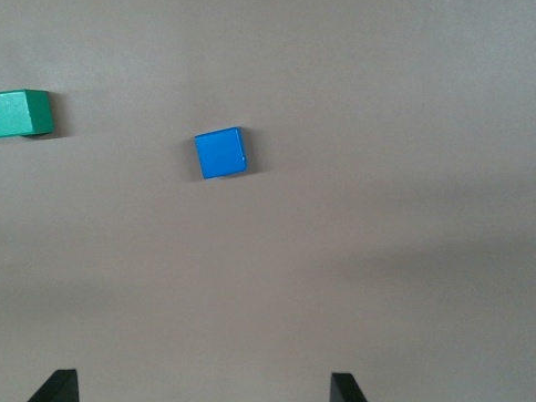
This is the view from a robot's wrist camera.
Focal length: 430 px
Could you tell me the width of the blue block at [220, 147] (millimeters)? 51mm
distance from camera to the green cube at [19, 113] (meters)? 0.481m
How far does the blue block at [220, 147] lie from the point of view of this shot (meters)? 0.480m
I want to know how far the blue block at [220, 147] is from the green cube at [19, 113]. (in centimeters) 23.2cm
